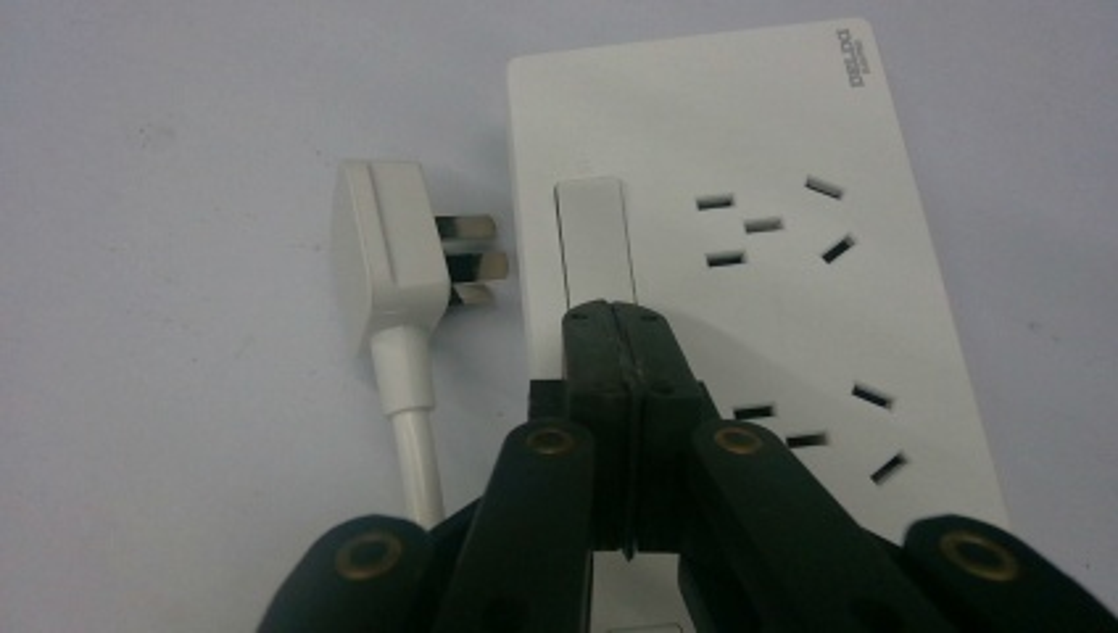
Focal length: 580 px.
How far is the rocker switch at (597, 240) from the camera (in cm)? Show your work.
True span ≈ 1.3 cm
Edges: (563, 244), (626, 238)
Span in pixels = √((626 - 563)² + (244 - 238)²) = 63 px
Depth = focal length × true span / span in pixels = 580 × 1.3 / 63 = 12.0 cm
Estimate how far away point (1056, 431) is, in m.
0.130
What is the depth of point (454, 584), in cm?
4.9
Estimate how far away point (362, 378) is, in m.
0.141
